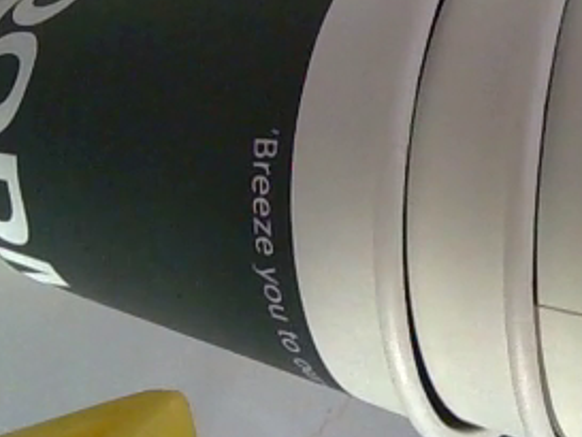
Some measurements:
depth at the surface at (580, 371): 93 millimeters
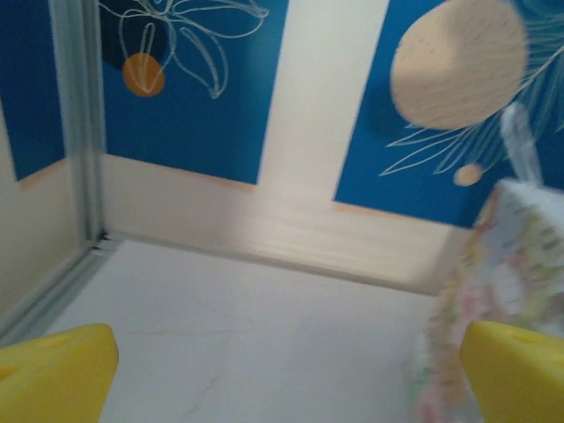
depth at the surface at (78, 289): 482 millimeters
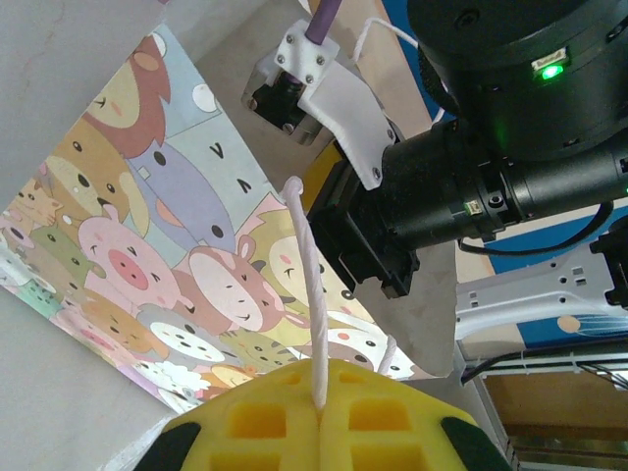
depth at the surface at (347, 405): 69 millimeters
